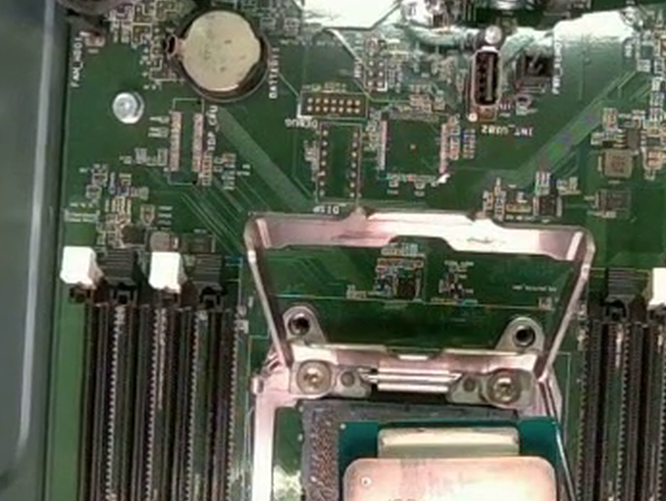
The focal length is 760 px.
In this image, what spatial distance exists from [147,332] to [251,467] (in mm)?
42

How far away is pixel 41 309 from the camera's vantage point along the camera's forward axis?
0.195 meters

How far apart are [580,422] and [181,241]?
0.109m

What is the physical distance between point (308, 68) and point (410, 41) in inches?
1.05

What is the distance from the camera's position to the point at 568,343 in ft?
0.606

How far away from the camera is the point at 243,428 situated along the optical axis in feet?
0.630

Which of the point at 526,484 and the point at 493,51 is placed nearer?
the point at 526,484

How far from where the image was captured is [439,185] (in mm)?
189

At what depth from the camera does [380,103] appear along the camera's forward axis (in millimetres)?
191

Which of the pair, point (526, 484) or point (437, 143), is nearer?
point (526, 484)

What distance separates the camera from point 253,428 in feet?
0.629

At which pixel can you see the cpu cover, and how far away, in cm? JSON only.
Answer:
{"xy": [418, 232], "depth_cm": 18.8}

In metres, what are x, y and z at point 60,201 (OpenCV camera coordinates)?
(-0.068, -0.012, 0.199)

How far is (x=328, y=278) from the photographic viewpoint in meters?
0.191

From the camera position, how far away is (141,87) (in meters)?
0.197

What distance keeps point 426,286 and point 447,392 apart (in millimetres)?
30

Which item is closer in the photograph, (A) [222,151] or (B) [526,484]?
(B) [526,484]

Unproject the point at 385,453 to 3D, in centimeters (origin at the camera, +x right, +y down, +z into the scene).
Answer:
(1.0, 4.0, 14.9)
